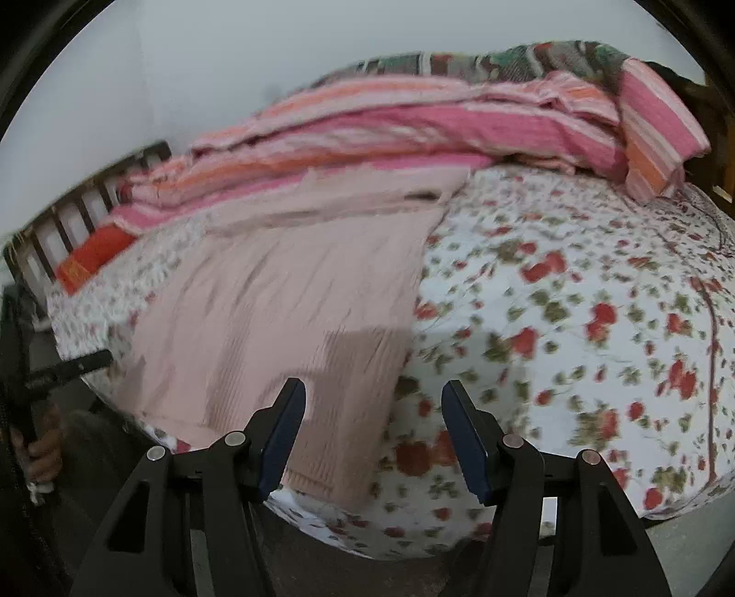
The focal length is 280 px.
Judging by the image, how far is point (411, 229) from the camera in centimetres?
25.6

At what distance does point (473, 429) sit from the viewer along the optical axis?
0.259ft

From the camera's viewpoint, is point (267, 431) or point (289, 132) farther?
point (289, 132)

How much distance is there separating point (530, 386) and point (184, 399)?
0.825 feet

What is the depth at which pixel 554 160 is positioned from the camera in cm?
40.7

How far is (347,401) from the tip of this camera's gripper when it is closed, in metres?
0.038

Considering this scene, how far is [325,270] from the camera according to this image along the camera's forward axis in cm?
23.1

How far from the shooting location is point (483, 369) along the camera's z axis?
15.0 cm

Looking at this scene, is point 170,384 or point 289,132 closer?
point 170,384

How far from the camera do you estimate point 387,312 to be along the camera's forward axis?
0.188m

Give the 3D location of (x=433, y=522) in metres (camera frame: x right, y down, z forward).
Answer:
(0.032, 0.111, 0.117)

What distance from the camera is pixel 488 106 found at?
1.300ft

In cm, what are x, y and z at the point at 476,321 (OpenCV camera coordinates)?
(6.4, 0.5, 16.7)

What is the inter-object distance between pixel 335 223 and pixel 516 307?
0.216 meters

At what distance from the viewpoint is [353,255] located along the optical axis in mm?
240

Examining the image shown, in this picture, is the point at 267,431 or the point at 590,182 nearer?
the point at 267,431

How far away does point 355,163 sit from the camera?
54.0cm

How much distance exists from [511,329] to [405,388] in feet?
0.236

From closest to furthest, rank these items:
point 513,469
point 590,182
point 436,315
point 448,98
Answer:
point 513,469
point 436,315
point 590,182
point 448,98

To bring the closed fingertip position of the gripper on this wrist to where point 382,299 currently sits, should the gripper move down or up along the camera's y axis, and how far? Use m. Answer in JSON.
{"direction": "up", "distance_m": 0.046}

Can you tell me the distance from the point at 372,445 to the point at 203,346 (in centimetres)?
16.7

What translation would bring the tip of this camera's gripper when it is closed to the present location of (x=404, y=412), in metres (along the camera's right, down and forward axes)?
(0.017, 0.021, 0.026)

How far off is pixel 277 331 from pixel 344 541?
155 mm

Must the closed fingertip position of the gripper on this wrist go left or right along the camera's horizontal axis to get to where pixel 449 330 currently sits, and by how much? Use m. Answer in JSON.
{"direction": "right", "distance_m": 0.045}

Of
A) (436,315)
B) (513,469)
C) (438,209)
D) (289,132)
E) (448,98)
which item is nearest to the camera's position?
(513,469)

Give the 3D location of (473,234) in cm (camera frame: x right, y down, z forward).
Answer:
(8.7, -6.8, 22.9)

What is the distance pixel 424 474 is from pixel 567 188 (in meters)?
0.449
